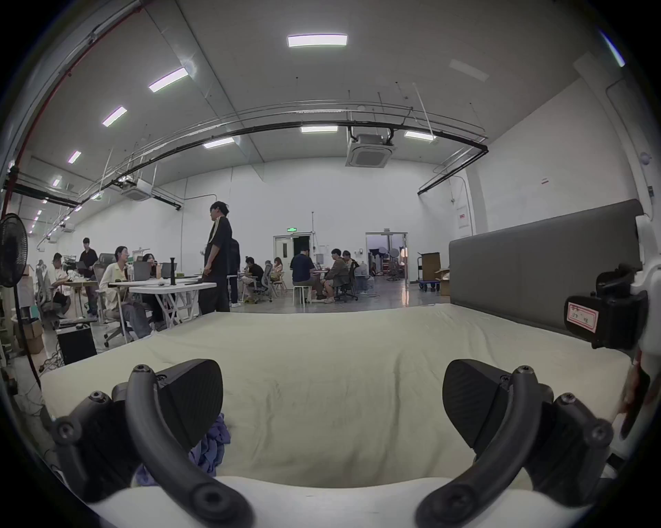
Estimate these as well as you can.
Prompt: What is the Euclidean distance between the spot at (184, 350) and the spot at (293, 238)?
(A) 39.1 ft
(B) 22.2 ft
Response: B

Prompt: The spot at (246, 339) — depth?
(A) 2.9 ft
(B) 6.2 ft
Response: A

Prompt: Depth of the spot at (184, 350) from the viewer?
(A) 3.9 ft
(B) 2.1 ft
Response: B

Prompt: Verify: the spot at (253, 158) has smaller depth from the camera than the spot at (206, 174).
(A) Yes
(B) No
Response: A

Prompt: Can you tell if the spot at (293, 238) is more than 10 ft away from the camera?
(A) Yes
(B) No
Response: A

